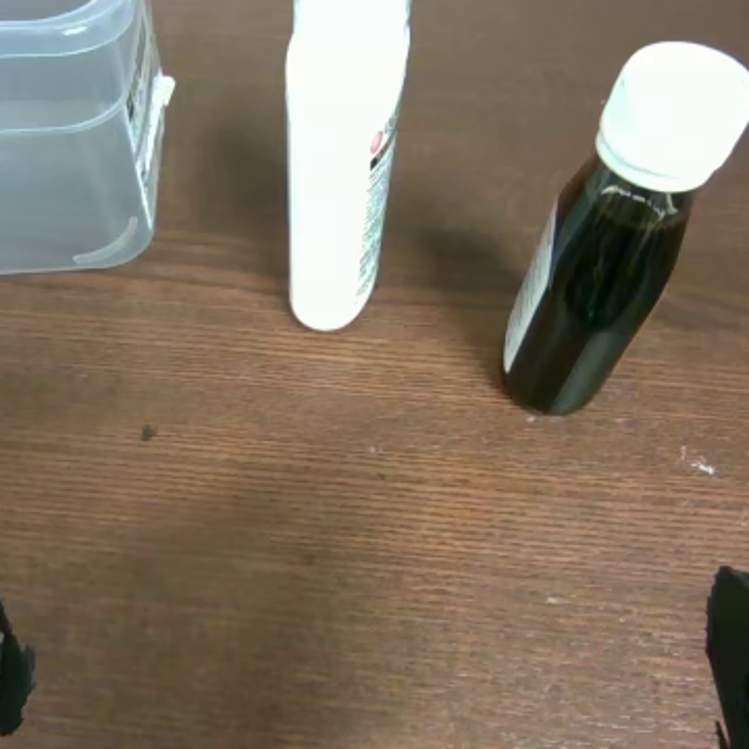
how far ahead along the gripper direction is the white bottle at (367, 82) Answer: 11.2 cm
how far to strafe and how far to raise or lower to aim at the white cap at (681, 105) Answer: 7.7 cm to the right; 6.3 cm up
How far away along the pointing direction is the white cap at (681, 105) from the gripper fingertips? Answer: 8.9 cm
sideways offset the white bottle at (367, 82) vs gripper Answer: 0.8 cm to the right
